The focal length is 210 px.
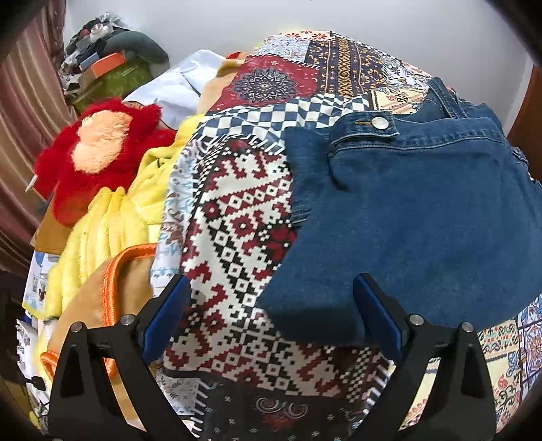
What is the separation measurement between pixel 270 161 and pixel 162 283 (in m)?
0.14

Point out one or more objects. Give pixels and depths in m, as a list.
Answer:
- blue denim garment [423,211]: 0.139 m

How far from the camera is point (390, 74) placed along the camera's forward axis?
334 mm

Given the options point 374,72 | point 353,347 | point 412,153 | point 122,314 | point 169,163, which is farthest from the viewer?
point 374,72

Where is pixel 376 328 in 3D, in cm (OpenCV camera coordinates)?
(4.9, 5.1, 7.8)

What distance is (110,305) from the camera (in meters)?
0.09

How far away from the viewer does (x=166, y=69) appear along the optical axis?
1043 millimetres

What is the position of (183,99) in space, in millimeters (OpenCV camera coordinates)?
(-234, -317, 457)

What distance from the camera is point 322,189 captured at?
0.18 metres

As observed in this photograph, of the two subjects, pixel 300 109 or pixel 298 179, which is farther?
pixel 300 109

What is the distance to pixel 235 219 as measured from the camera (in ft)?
0.56

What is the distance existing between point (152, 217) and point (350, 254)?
0.17 meters

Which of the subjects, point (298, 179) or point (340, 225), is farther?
point (298, 179)

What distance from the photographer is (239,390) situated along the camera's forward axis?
121mm

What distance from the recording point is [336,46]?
1.185 feet

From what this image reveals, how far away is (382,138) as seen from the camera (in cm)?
17.1

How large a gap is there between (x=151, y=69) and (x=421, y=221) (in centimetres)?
169.0

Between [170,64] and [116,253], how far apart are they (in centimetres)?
152.6
